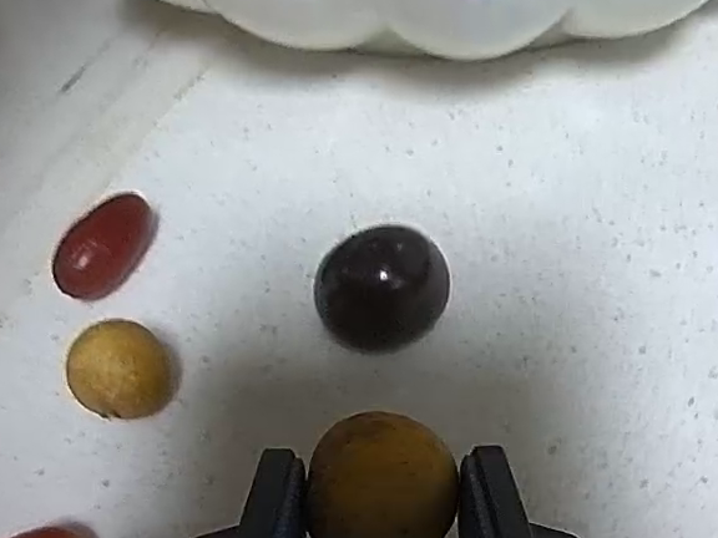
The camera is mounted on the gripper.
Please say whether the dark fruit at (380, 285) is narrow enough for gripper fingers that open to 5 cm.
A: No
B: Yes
B: Yes
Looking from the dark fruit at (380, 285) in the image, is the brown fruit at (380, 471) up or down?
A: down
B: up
A: down
